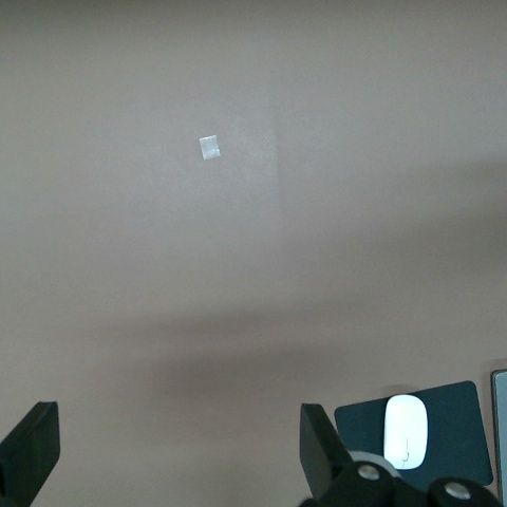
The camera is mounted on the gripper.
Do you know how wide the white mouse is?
0.059 metres

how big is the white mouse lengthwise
0.104 metres

